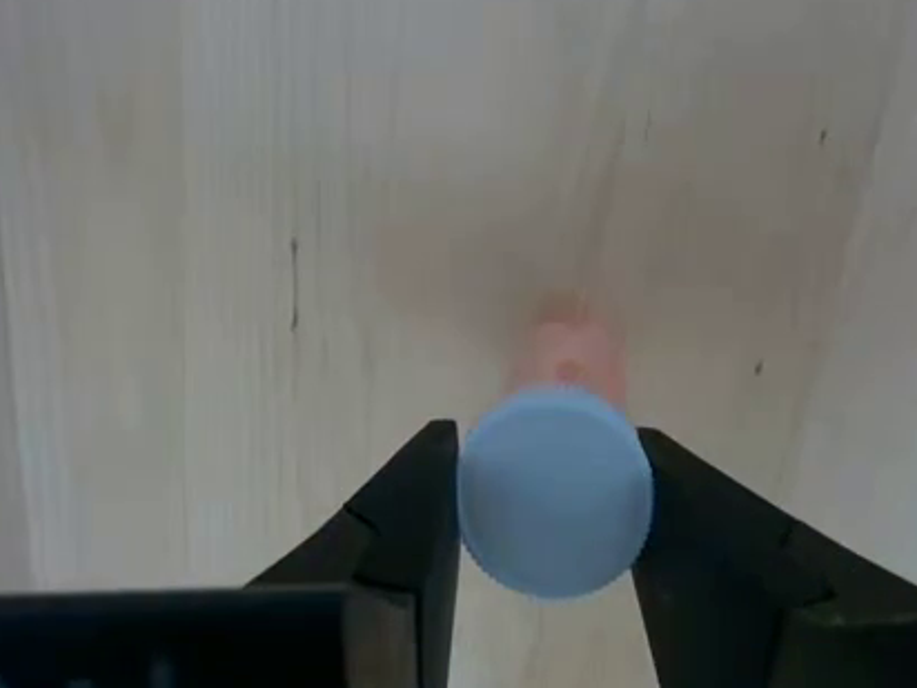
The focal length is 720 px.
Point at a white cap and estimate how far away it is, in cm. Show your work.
Pixel: (548, 486)
Edges: (556, 388), (556, 597)
Size in pixels = 597 - 388 = 209 px
Actual size ~ 2.6 cm
Depth = focal length * actual size / size in pixels = 720 * 2.6 / 209 = 9.0 cm
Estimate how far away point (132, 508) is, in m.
0.189
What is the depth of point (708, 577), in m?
0.072
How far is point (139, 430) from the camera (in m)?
0.181
